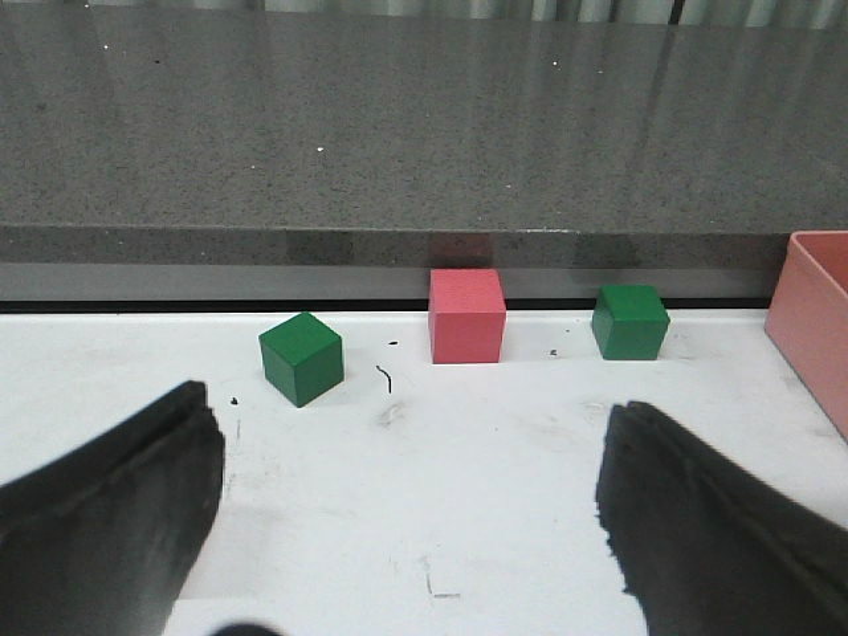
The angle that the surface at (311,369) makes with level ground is 89 deg.
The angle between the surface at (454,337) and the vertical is 1 deg.
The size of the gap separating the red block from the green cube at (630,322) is 9.1 cm.
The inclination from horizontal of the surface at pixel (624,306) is 3 deg.
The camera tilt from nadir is 49 deg.
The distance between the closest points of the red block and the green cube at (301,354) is 7.6 cm.
